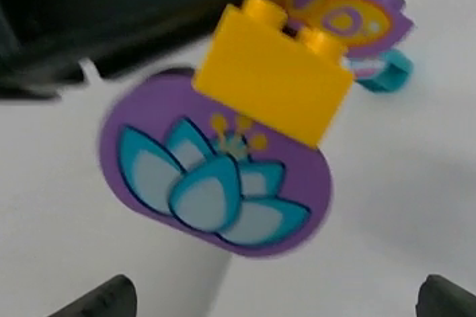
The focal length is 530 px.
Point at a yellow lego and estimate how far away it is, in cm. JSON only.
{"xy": [287, 82], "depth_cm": 11.7}
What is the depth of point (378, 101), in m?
0.543
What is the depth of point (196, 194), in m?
0.138
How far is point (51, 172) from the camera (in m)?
0.621
